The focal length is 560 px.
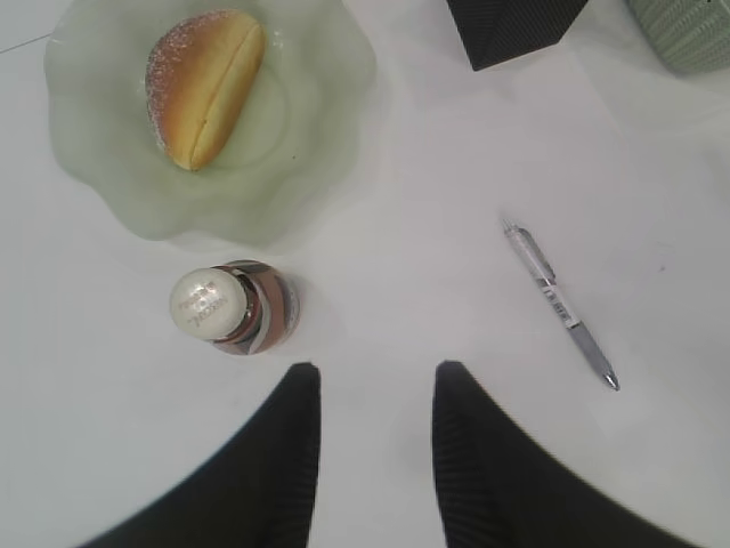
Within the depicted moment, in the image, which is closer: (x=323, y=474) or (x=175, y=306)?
(x=175, y=306)

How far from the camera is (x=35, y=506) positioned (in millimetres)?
394

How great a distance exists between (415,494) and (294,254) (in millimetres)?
192

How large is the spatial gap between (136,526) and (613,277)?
0.412m

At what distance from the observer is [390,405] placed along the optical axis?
405 millimetres

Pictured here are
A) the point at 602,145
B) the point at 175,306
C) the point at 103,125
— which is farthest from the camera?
the point at 602,145

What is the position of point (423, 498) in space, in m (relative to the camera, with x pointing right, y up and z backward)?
(0.041, -0.171, -0.399)

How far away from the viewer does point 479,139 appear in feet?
1.411

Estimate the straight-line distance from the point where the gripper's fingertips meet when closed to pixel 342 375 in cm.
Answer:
29.3

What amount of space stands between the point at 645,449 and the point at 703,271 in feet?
0.452

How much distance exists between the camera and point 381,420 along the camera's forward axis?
1.326 ft

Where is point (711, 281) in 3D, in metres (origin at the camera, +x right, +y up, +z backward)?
(0.257, -0.019, -0.421)

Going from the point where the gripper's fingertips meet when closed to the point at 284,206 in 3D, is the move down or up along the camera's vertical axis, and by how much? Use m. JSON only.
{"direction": "up", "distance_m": 0.068}

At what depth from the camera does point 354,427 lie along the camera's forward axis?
40.3cm

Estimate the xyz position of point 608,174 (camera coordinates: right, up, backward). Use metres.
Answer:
(0.185, 0.062, -0.429)

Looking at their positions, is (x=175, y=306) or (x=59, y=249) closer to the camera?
(x=175, y=306)

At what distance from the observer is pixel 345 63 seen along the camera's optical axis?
396mm

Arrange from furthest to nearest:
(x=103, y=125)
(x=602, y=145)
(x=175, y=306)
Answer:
(x=602, y=145)
(x=103, y=125)
(x=175, y=306)

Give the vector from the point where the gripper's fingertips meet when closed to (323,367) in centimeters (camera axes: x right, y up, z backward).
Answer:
(-3.3, -4.9, -28.7)

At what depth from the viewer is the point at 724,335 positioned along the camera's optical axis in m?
0.416

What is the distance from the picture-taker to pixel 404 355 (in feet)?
1.344

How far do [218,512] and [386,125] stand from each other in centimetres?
38.7

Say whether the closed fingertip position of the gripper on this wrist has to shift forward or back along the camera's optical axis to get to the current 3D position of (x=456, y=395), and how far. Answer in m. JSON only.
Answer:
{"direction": "back", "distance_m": 0.020}

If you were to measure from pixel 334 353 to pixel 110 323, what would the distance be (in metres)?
0.164

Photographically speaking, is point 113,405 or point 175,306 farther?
point 113,405

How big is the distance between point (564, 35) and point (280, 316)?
0.313 m

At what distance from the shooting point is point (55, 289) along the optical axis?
1.349 ft
